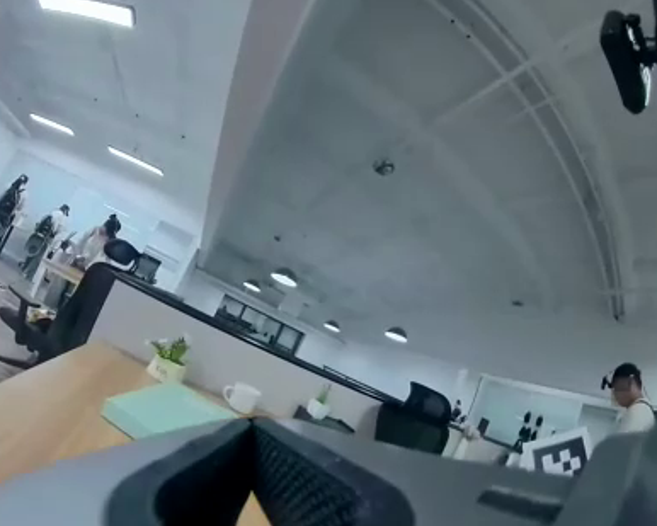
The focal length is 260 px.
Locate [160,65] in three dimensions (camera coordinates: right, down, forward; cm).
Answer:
(-194.9, -270.5, 246.8)

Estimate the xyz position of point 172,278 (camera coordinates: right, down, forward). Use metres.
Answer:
(-3.109, 0.264, 4.519)

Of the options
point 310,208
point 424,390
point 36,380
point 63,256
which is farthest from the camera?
point 310,208

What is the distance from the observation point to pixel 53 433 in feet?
0.596

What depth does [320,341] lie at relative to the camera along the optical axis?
694.6 cm

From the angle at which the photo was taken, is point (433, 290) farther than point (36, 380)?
Yes

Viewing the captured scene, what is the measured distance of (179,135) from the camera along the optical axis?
12.380 ft

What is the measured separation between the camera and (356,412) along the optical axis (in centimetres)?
116.2

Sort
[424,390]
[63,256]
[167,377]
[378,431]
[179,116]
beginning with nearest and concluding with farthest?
[167,377] → [378,431] → [424,390] → [63,256] → [179,116]

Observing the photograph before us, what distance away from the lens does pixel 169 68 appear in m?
2.532

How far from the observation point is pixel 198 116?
10.904 feet

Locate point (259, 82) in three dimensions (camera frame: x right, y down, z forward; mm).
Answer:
(-294, -937, 1163)

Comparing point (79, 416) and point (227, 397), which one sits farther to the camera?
point (227, 397)

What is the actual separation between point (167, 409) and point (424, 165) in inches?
137.58

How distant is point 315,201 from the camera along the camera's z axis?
439.2cm

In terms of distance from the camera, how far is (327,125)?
3028 millimetres

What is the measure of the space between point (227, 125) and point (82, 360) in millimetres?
1595

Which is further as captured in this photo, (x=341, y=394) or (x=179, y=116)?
(x=179, y=116)

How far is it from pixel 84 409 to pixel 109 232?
2.714 metres

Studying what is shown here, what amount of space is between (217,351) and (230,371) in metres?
0.101

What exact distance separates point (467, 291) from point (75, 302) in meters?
5.789

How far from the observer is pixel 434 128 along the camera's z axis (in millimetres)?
2683

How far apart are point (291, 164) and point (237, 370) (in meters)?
3.470
